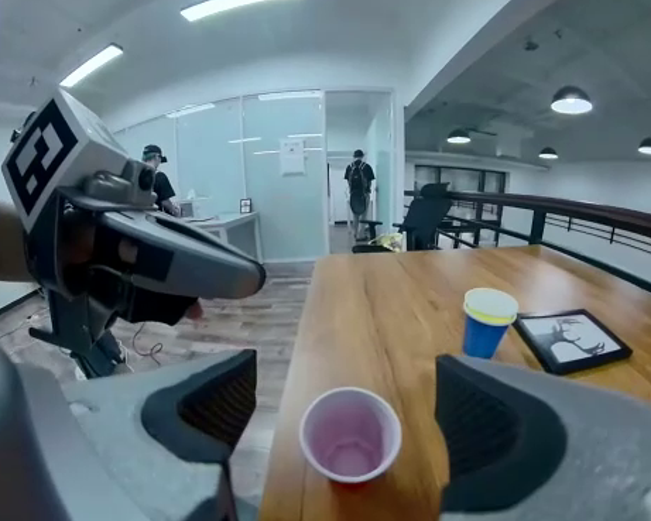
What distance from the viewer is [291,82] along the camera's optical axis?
7.565ft

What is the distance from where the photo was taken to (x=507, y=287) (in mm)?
429

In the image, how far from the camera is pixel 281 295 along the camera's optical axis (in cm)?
213.3

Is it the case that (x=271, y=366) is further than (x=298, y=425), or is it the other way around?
(x=271, y=366)

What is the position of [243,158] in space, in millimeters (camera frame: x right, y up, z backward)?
(-1150, 1393, -2704)

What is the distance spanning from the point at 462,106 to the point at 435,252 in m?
5.520

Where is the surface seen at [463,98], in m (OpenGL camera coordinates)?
(3.007, 3.592, -3.421)

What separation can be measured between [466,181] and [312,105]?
4690mm

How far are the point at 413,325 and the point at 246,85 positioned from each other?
3.424m

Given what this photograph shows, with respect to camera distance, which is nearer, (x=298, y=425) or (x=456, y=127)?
(x=298, y=425)

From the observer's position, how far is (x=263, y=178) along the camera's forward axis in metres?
2.780

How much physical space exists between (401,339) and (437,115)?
5665mm

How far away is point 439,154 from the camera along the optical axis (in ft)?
15.224

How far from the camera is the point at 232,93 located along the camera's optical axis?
2.379m

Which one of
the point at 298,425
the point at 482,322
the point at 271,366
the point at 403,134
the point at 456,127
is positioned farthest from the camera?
the point at 456,127

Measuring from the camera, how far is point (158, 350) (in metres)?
1.343

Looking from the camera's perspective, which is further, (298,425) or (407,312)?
(407,312)

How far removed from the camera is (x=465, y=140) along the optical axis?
3624 millimetres

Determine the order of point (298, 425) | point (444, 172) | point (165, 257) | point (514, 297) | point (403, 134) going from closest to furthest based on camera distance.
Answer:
point (165, 257)
point (298, 425)
point (514, 297)
point (403, 134)
point (444, 172)

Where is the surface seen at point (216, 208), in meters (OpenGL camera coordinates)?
(-1.602, 0.751, -2.929)

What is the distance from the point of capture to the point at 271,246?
3.071 meters

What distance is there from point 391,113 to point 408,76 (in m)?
0.572

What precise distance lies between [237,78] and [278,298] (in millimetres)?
2983
